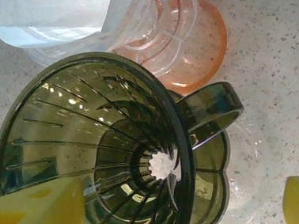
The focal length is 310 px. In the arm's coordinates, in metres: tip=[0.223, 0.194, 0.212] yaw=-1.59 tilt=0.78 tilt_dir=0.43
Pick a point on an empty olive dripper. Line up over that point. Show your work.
Empty olive dripper: at (106, 154)
Spot straight below the gripper: (194, 188)
Gap right in the picture ≈ -0.072 m
Gap up in the picture ≈ 0.010 m
Picture right, in the arm's axes = (cos(yaw), sin(yaw)) = (cos(-1.59), sin(-1.59)) = (-0.019, -1.000)
Picture up, in the arm's axes = (-sin(yaw), cos(yaw)) = (1.000, -0.019)
Move = gap right × picture right + gap up × picture up = -0.072 × (-0.019, -1.000) + 0.010 × (1.000, -0.019) = (0.011, 0.072) m
New position = tip + move = (0.223, 0.194) + (0.011, 0.072) = (0.234, 0.266) m
Distance to move = √(0.011² + 0.072²) = 0.073 m
Already lined up (within 0.02 m)? 0.073 ≥ 0.02, so no
